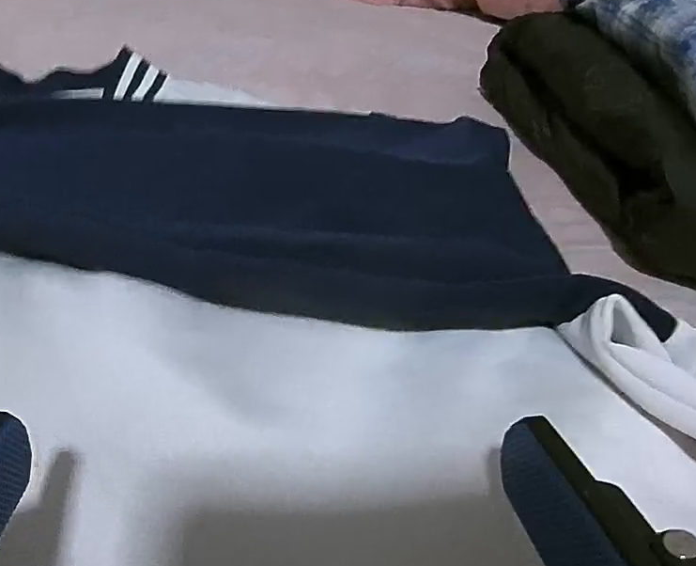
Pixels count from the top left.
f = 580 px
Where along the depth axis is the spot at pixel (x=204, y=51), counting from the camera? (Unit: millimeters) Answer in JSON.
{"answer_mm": 461}

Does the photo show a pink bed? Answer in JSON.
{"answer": true}

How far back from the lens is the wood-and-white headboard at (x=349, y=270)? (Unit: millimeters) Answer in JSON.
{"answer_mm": null}

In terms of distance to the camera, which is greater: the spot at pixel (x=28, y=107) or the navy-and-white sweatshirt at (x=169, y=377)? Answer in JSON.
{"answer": "spot at pixel (x=28, y=107)"}

